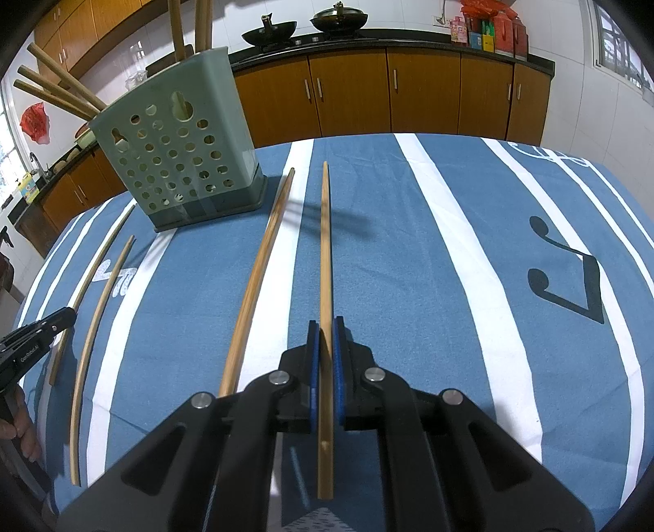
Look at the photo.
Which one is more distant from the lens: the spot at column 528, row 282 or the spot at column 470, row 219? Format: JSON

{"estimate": "spot at column 470, row 219"}

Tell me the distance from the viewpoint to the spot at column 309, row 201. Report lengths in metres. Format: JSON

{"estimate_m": 0.207}

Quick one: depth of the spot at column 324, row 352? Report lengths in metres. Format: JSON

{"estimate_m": 0.118}

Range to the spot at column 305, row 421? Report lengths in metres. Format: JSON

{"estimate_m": 0.064}

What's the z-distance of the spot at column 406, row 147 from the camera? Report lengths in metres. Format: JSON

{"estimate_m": 0.257}

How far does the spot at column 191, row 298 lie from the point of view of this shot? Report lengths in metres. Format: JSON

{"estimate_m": 0.158}

